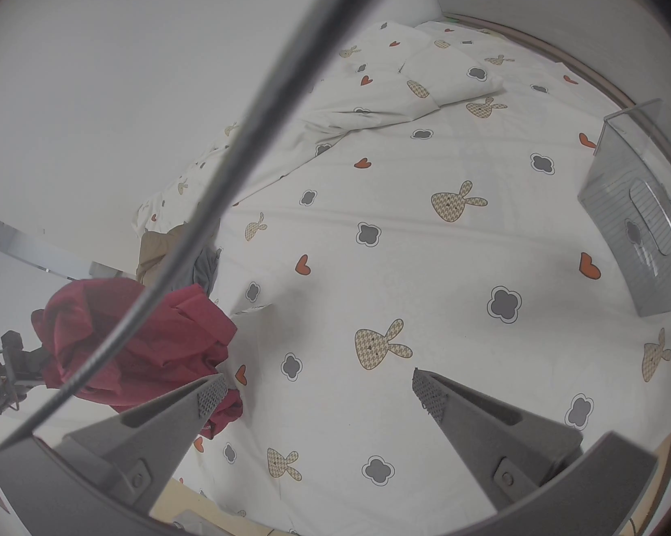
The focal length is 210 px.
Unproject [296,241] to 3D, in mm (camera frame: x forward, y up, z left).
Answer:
(438, 56, 81)

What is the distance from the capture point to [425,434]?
0.719 ft

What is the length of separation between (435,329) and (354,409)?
6.44 inches

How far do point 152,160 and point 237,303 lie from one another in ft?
3.511

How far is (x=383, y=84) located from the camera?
0.395 meters

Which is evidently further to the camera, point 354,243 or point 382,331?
point 354,243

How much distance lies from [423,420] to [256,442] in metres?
0.317

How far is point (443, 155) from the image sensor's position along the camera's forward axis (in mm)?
340

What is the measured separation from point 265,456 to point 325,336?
0.272m

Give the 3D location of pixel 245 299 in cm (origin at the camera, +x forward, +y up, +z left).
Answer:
(45.6, -7.2, 20.6)

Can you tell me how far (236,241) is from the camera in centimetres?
55.2

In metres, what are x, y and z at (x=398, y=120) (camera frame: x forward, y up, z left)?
(0.404, 0.326, -0.142)

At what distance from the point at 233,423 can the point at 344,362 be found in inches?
11.95

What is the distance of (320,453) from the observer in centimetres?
26.6

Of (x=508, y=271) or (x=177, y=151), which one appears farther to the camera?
(x=177, y=151)

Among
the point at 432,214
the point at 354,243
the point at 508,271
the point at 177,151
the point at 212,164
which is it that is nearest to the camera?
the point at 508,271

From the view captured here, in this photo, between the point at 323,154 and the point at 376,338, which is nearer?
the point at 376,338

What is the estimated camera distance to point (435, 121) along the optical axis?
0.371 meters

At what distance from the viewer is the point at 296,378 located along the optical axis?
33.3 centimetres

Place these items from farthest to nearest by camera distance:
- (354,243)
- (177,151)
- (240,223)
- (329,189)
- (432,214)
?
(177,151) > (240,223) > (329,189) > (354,243) > (432,214)

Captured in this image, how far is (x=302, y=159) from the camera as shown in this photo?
0.517 meters

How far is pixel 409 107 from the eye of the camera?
0.371m

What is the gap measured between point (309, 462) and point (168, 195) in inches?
46.45
